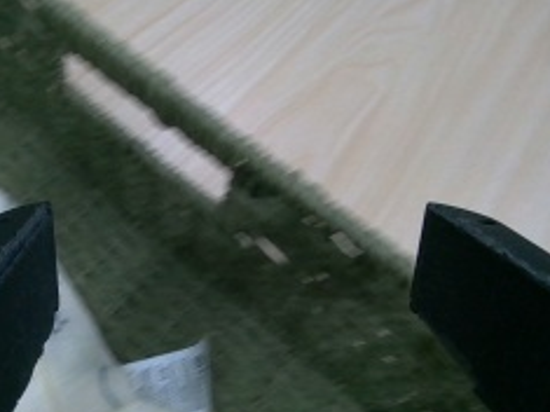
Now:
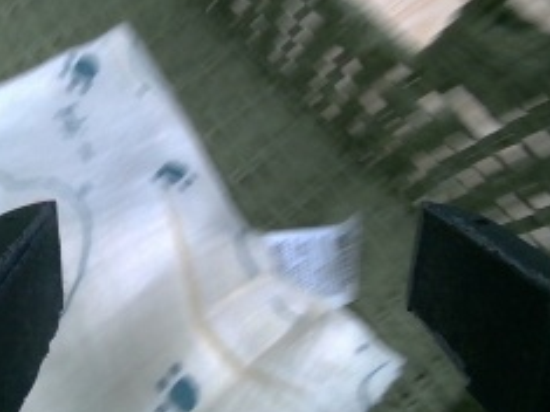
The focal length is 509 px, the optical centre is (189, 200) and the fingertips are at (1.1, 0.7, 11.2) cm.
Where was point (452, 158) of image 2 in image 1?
[270, 281]
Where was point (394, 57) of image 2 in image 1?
[203, 209]
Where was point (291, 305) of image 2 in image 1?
out of view
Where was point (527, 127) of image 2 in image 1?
[302, 260]
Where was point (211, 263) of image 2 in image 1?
[76, 402]
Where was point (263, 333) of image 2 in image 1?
out of view
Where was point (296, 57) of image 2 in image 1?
[144, 204]
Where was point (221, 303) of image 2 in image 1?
out of view
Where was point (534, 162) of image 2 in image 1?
[317, 285]
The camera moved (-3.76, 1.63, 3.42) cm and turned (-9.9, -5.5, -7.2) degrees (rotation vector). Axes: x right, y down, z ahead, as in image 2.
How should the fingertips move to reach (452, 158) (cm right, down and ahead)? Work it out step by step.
In image 1: (270, 281)
Lens distortion: small
With the camera's turn undone = (270, 281) rotated by (9.9, 5.5, 7.2) degrees = (314, 206)
Disparity in x = 314 - 452 = -138 px
Pixels from centre = 314 - 189 = 125 px
Depth = (focal length × move right - pixels from centre × move ahead) / disparity = (509 × (-3.76) - 125 × 3.42) / (-138) = (-1913.84 - 427.5) / (-138) = -2341.34 / (-138) = 17.0 cm
Right of the camera = (x - centre x) × depth / focal length = (452 - 189) × 17.0 / 509 = 8.8 cm
Down from the camera = (y - centre y) × depth / focal length = (158 - 200) × 17.0 / 509 = -1.4 cm
Offset = (right, down, depth) - fingertips = (8.8, -1.4, 17.0) - (1.1, 0.7, 11.2) = (7.7, -2.1, 5.8) cm
Between the fingers? no
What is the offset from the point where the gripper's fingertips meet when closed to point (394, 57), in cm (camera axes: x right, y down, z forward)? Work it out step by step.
In image 1: (203, 209)
Lens distortion: small
With the camera's turn undone = (203, 209) rotated by (9.9, 5.5, 7.2) degrees = (257, 125)
Disparity in x = 257 - 394 = -137 px
Pixels from centre = 257 - 189 = 68 px
Depth = (focal length × move right - pixels from centre × move ahead) / disparity = (509 × (-3.76) - 68 × 3.42) / (-137) = (-1913.84 - 232.56) / (-137) = -2146.4 / (-137) = 15.7 cm
Right of the camera = (x - centre x) × depth / focal length = (394 - 189) × 15.7 / 509 = 6.3 cm
Down from the camera = (y - centre y) × depth / focal length = (57 - 200) × 15.7 / 509 = -4.4 cm
Offset = (right, down, depth) - fingertips = (6.3, -4.4, 15.7) - (1.1, 0.7, 11.2) = (5.2, -5.1, 4.5) cm
Between the fingers? no
